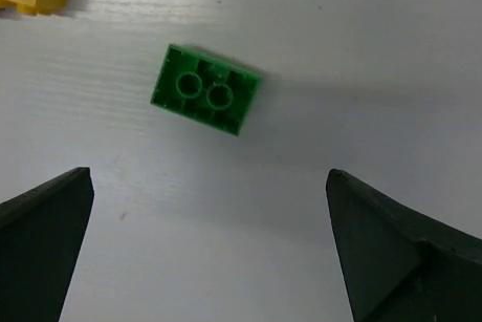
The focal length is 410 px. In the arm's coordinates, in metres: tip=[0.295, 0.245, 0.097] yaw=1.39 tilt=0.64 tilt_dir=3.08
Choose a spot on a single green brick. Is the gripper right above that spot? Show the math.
Single green brick: pixel (205, 88)
Spot straight below the gripper: (223, 136)
Error right in the picture ≈ -0.009 m
Error up in the picture ≈ 0.024 m
Picture right, in the arm's axes = (cos(yaw), sin(yaw)) = (cos(1.39), sin(1.39)) = (0.180, 0.984)
Picture up, in the arm's axes = (-sin(yaw), cos(yaw)) = (-0.984, 0.180)
Move = error right · picture right + error up · picture up = -0.009 · (0.180, 0.984) + 0.024 · (-0.984, 0.180) = (-0.025, -0.005) m
Goal = tip + move = (0.295, 0.245) + (-0.025, -0.005) = (0.270, 0.240) m
Distance to move = √((-0.025)² + (-0.005)²) = 0.025 m
Lined up (within 0.02 m)? 0.025 ≥ 0.02, so no
